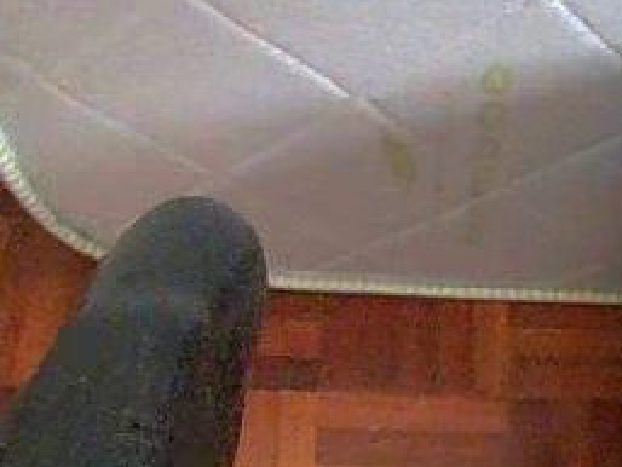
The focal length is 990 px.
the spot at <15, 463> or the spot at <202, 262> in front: The spot at <15, 463>
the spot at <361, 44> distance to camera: 46.5 centimetres
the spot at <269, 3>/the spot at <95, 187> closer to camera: The spot at <269, 3>
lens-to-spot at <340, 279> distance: 70.6 centimetres
